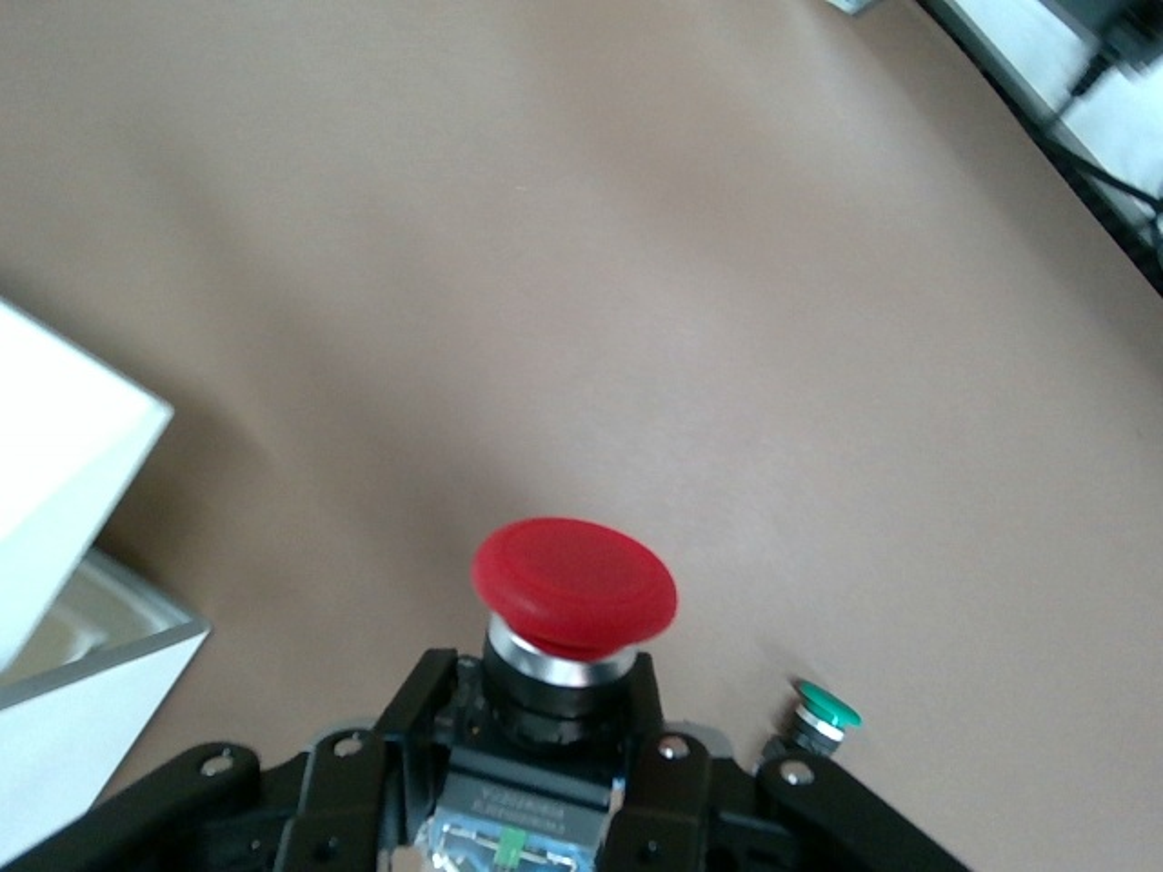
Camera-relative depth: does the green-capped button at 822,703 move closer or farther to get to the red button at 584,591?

closer

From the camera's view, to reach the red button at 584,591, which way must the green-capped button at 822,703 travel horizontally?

left

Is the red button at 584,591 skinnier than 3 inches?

yes

